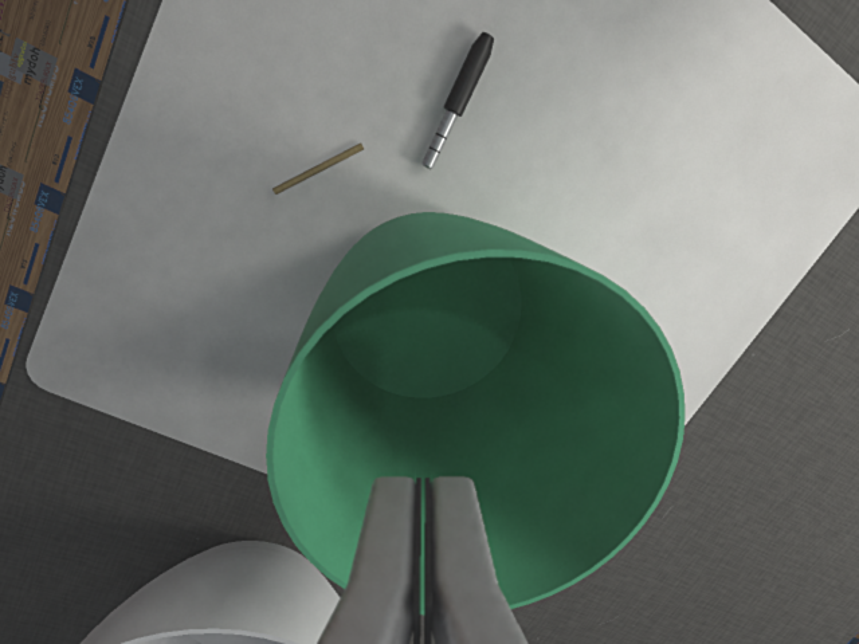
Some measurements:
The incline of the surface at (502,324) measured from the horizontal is 0°.
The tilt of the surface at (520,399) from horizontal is 86°.
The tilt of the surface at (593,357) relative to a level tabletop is 88°.
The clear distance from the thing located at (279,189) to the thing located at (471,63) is 3.0 cm.
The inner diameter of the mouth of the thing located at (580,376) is 12.3 cm.
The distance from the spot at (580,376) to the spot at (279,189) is 17.5 cm.
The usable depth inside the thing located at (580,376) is 14.2 cm.
